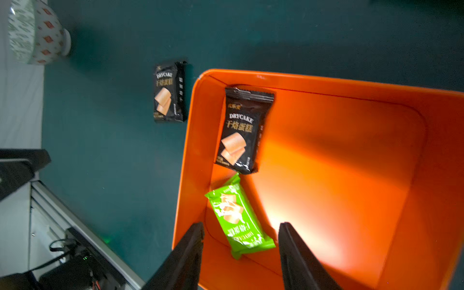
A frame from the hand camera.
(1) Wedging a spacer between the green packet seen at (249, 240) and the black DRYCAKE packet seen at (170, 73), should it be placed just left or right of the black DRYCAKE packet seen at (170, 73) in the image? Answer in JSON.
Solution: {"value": "right"}
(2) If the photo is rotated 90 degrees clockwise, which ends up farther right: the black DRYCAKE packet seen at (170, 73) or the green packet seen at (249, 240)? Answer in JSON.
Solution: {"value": "the black DRYCAKE packet"}
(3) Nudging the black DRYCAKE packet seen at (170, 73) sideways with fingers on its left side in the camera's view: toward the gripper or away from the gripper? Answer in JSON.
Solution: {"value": "toward the gripper"}
